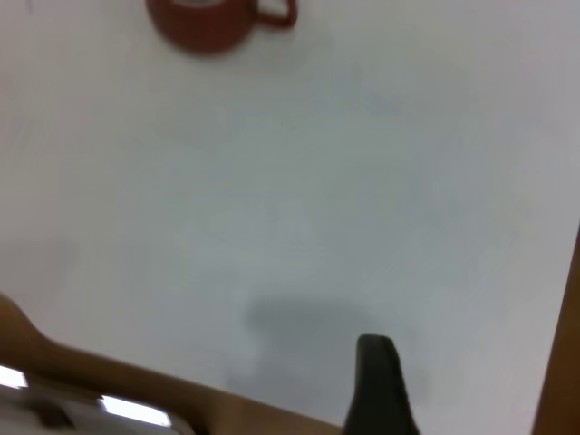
[INFO] the point at (24, 275) camera depth: 44.9 cm
[INFO] the point at (196, 298) camera depth: 46.1 cm
[INFO] the point at (573, 193) camera depth: 51.0 cm
